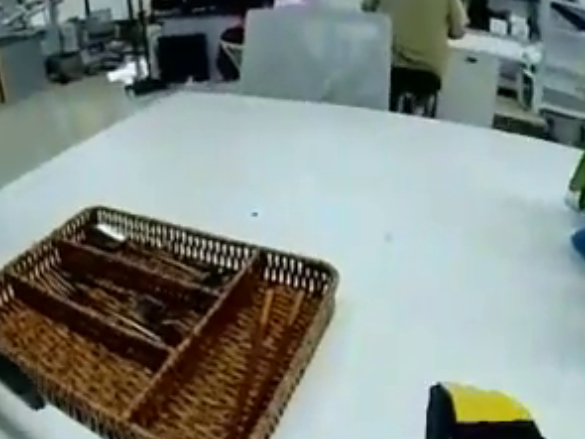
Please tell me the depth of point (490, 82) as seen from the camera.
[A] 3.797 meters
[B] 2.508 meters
B

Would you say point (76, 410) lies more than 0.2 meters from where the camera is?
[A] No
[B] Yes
B

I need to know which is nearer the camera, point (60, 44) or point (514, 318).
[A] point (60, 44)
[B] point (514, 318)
B

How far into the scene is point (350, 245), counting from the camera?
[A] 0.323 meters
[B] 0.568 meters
B

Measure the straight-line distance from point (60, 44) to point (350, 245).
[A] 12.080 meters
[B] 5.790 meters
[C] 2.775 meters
B

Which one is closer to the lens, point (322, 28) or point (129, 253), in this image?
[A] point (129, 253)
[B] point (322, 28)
A

